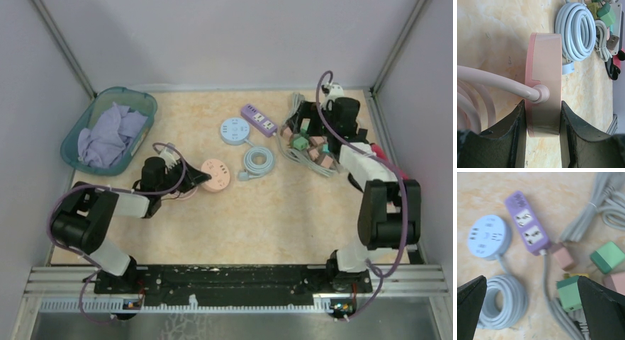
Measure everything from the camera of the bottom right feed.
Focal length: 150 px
**Tell me the sideways distance I'd have to cover to line up with the purple power strip at 529,227. In centimetres, please.**
left: 1.3 centimetres

**Would you say the green plug at 569,293 is left or right of the gripper?**
right

**How far are the pincers' tips from the round blue socket at 489,237? In centimetres, please.**
24.3 centimetres

